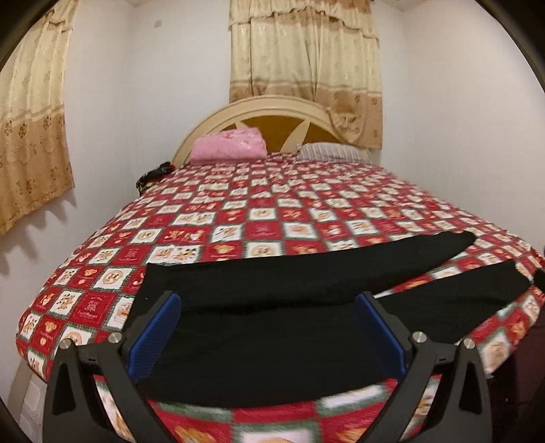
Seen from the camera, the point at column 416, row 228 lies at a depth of 52.6 cm.
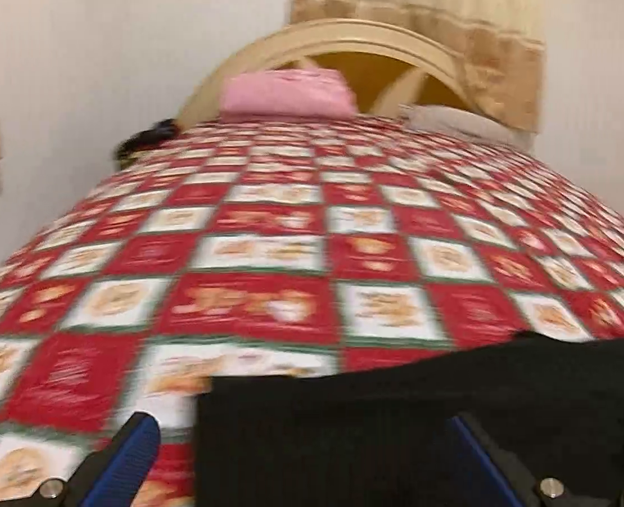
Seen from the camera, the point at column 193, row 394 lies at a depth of 20.3 cm.
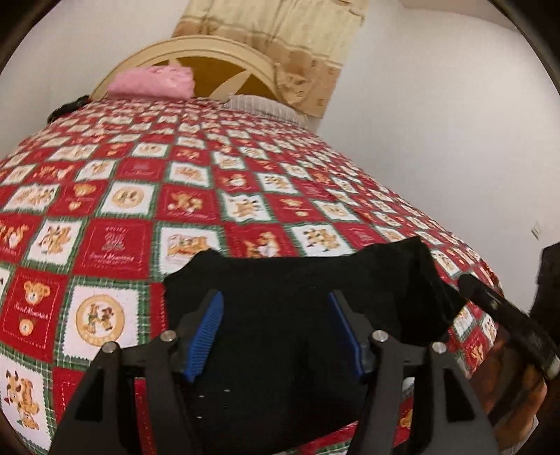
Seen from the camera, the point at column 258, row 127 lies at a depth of 88.9 cm.
